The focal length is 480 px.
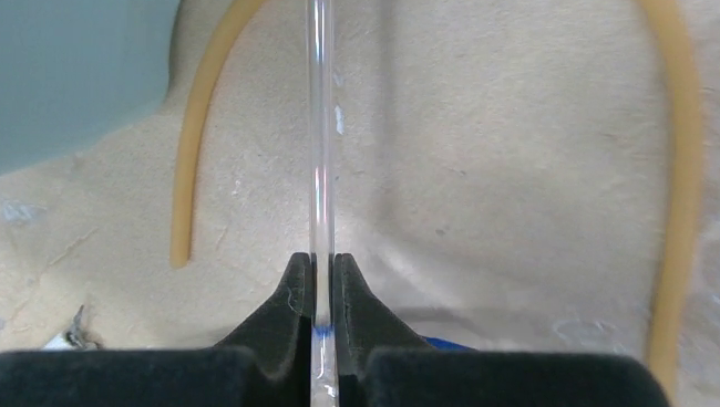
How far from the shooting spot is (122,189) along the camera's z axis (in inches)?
7.68

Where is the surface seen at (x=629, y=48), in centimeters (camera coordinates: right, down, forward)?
(7.9, -4.6, 14.6)

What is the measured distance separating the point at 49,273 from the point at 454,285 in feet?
0.606

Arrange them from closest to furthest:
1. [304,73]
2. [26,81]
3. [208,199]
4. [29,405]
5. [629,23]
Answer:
[29,405], [26,81], [629,23], [304,73], [208,199]

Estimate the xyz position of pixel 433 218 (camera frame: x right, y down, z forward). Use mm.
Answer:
(26, 5, 171)

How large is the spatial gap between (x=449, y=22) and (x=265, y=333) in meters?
0.116

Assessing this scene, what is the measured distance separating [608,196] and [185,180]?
0.151 metres

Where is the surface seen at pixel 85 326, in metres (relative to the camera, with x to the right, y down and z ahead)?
(-0.131, 0.059, 0.219)

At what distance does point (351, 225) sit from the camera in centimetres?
17.8

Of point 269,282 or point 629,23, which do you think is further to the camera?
point 269,282

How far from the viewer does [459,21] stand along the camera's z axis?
6.05 inches

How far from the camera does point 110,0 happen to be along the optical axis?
126 millimetres

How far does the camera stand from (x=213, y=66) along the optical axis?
0.567 ft

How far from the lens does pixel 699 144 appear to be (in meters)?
0.149

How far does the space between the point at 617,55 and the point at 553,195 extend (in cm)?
4.5

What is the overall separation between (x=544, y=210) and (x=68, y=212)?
195 millimetres

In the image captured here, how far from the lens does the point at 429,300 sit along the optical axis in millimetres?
180

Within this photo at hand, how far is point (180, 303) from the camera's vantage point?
0.669 ft

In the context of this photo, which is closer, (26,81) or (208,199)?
(26,81)

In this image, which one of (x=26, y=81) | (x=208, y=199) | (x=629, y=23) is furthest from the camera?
(x=208, y=199)

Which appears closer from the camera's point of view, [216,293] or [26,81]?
[26,81]

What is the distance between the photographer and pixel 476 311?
0.177 m

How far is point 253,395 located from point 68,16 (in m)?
0.110
